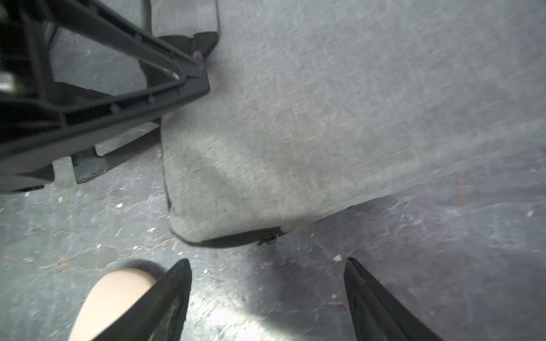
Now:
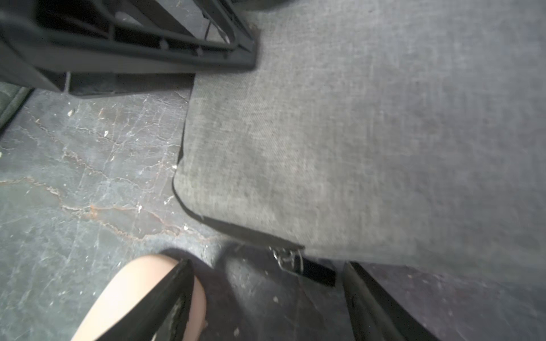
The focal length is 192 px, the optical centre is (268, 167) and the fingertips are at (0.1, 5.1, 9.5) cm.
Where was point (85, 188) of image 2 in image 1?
[54, 248]
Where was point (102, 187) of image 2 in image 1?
[67, 241]
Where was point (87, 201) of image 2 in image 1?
[57, 257]
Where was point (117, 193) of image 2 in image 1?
[80, 242]
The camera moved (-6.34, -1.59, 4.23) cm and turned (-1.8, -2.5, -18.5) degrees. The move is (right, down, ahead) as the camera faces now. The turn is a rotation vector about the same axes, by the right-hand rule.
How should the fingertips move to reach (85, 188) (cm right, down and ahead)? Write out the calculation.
Same point in image 1: (54, 248)
Lens distortion: small
With the camera's turn undone = (54, 248) rotated by (1.8, 2.5, 18.5) degrees = (61, 171)
Parallax in x = 61 − 85 = -24 px
Pixels from centre = 61 − 268 = -207 px
Depth = (focal length × move right − pixels from centre × move ahead) / parallax = (192 × (-6.34) − (-207) × 4.23) / (-24) = (-1217.28 − (-875.61)) / (-24) = -341.67 / (-24) = 14.2 cm
Right of the camera = (x − centre x) × depth / focal length = (85 − 268) × 14.2 / 192 = -13.5 cm
Down from the camera = (y − centre y) × depth / focal length = (188 − 167) × 14.2 / 192 = 1.6 cm
From the fingertips = (right, down, depth) − fingertips = (-13.5, 1.6, 14.2) − (0.1, 5.1, 9.5) = (-13.6, -3.5, 4.7) cm
Between the fingers? no
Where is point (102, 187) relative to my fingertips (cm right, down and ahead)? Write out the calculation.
Same point in image 1: (67, 241)
Lens distortion: small
With the camera's turn undone = (67, 241) rotated by (1.8, 2.5, 18.5) degrees = (74, 169)
Parallax in x = 74 − 102 = -28 px
Pixels from centre = 74 − 268 = -194 px
Depth = (focal length × move right − pixels from centre × move ahead) / parallax = (192 × (-6.34) − (-194) × 4.23) / (-28) = (-1217.28 − (-820.62)) / (-28) = -396.66 / (-28) = 14.2 cm
Right of the camera ≈ -12.4 cm
Down from the camera ≈ 1.3 cm
From the fingertips = (right, down, depth) − fingertips = (-12.4, 1.3, 14.2) − (0.1, 5.1, 9.5) = (-12.5, -3.8, 4.7) cm
Between the fingers? no
